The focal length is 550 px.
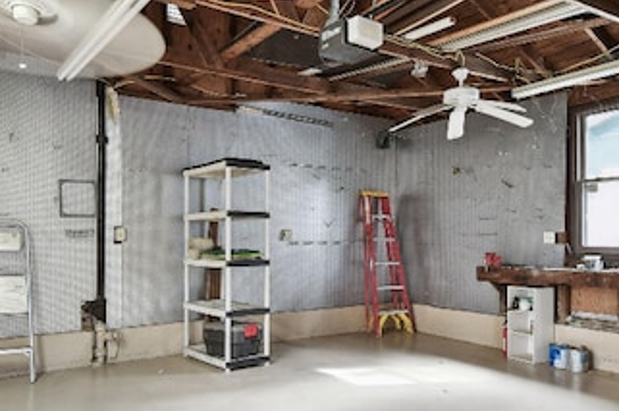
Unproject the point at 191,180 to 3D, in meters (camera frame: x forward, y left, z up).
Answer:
(6.57, 1.37, 0.28)

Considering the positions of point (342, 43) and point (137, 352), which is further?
point (137, 352)

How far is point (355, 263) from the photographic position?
787cm

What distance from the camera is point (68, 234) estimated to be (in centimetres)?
580

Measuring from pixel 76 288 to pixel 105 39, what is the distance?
3.04 metres

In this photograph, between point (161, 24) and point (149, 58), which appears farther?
point (161, 24)

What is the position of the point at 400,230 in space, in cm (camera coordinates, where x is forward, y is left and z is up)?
(816, -139, -39)

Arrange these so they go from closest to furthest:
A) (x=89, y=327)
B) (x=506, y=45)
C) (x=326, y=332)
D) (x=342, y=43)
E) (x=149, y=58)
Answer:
(x=342, y=43) → (x=149, y=58) → (x=506, y=45) → (x=89, y=327) → (x=326, y=332)

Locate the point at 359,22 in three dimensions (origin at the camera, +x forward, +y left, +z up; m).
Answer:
(3.17, -0.30, 1.03)

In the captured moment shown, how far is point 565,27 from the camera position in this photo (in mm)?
4057

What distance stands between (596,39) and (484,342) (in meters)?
3.82

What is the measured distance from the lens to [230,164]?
5.68 metres

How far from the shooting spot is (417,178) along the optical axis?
7919mm

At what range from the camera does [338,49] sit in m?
3.31

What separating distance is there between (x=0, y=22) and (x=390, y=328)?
599 cm

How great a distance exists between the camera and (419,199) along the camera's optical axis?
787 centimetres

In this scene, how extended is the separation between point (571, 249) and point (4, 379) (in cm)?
590

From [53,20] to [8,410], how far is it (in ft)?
9.85

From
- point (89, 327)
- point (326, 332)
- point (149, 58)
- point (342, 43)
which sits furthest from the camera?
point (326, 332)

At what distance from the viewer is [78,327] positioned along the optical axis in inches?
228

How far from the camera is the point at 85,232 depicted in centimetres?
591

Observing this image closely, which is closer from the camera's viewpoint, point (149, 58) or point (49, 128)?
point (149, 58)

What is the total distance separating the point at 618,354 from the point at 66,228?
5.78m
